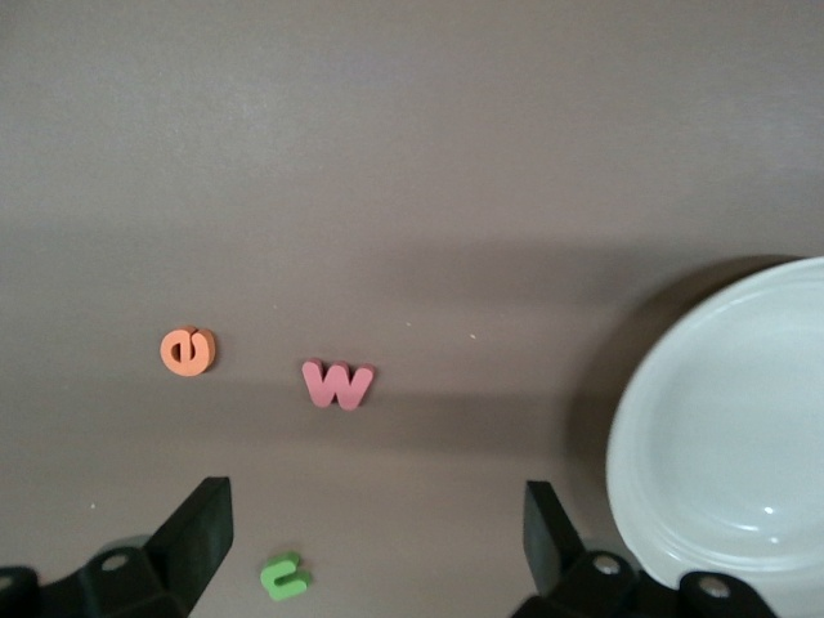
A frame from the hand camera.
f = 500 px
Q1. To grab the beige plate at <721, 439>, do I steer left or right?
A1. Right

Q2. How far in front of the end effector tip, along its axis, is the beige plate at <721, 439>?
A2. 9.4 cm

